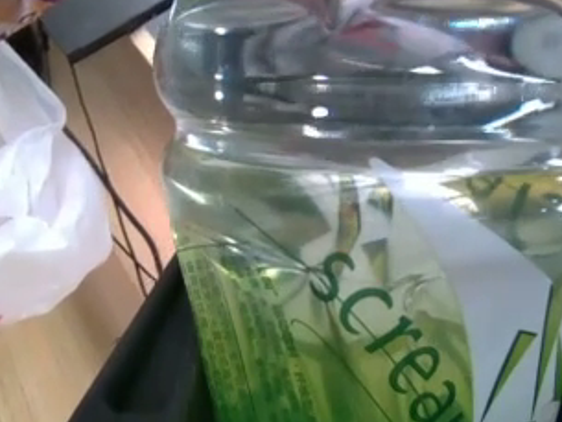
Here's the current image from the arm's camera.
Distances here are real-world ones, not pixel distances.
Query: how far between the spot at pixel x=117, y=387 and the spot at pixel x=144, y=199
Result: I'd say 62.2cm.
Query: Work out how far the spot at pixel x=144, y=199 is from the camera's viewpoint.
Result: It's roughly 69.4cm from the lens.
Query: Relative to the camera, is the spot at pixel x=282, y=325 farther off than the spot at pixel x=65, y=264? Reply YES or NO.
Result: NO
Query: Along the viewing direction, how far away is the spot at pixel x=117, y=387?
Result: It's about 8.6cm away.
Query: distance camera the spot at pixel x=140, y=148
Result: 73.1cm.
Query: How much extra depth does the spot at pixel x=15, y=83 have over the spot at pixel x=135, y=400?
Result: Something like 33.3cm.
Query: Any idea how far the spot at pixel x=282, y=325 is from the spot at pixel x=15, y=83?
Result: Somewhere around 39.6cm.
